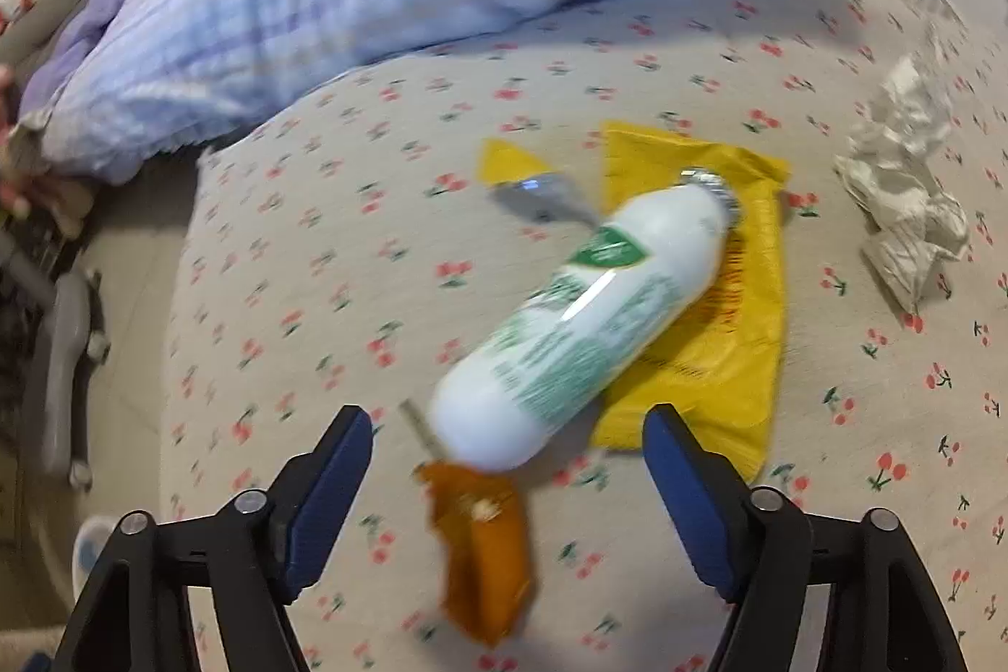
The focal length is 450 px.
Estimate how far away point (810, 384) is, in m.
0.129
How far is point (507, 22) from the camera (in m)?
0.230
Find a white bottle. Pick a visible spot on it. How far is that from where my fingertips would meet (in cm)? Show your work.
Where the fingertips would meet: at (513, 419), depth ≈ 12.9 cm
White bottle: at (656, 254), depth ≈ 12.0 cm
Ahead = object depth − fingertip depth = 12.0 − 12.9 = -0.9 cm
Right of the fingertips ≈ 4.0 cm
Down from the fingertips ≈ -4.8 cm
Total distance = √(ahead² + right² + down²) = √((-0.9)² + 4.0² + (-4.8)²) = 6.3 cm
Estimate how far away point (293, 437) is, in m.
0.173
